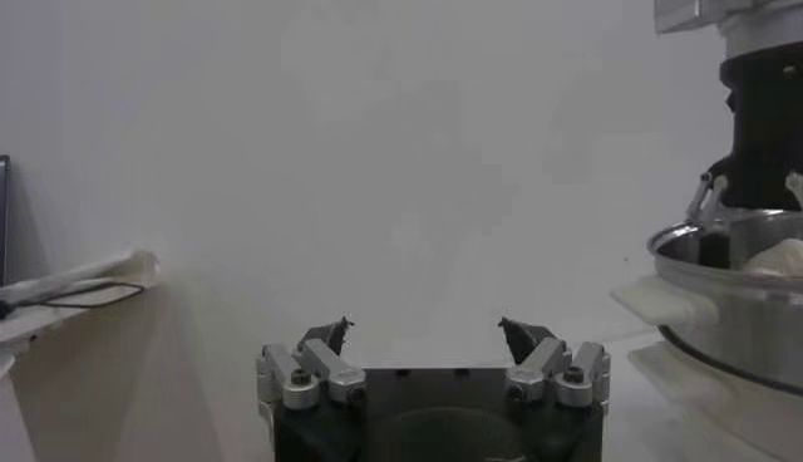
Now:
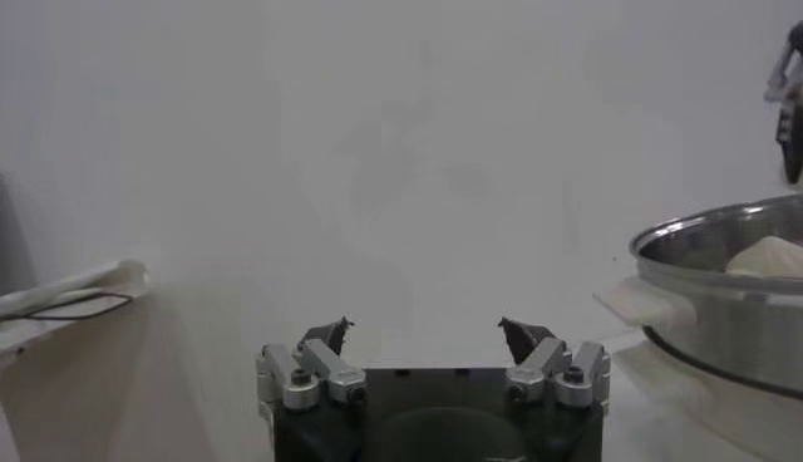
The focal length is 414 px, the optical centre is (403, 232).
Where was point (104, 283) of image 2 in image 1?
[117, 272]
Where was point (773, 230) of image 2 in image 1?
[794, 232]
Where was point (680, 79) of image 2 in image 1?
[697, 79]
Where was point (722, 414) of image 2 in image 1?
[741, 416]
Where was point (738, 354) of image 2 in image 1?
[760, 355]
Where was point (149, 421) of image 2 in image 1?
[158, 411]
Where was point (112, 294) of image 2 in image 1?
[124, 284]
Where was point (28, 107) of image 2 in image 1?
[44, 96]
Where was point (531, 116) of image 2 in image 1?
[545, 113]
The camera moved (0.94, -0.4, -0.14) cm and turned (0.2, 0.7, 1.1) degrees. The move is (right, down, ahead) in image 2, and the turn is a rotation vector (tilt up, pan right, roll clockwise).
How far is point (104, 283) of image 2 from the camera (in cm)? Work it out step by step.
Same point in image 1: (117, 272)
Lens distortion: small
Corrected for the turn = (117, 272) rotated by (-0.2, -0.7, -1.1) degrees = (110, 279)
Disparity in x = 110 - 104 = 6 px, too small to triangulate
Depth by eye ≈ 59.1 cm
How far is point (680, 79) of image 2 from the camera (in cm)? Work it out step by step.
Same point in image 1: (697, 79)
Lens distortion: small
Corrected for the turn = (697, 79) rotated by (-0.2, -0.7, -1.1) degrees = (686, 76)
Disparity in x = 686 - 680 = 6 px, too small to triangulate
Depth by eye ≈ 65.6 cm
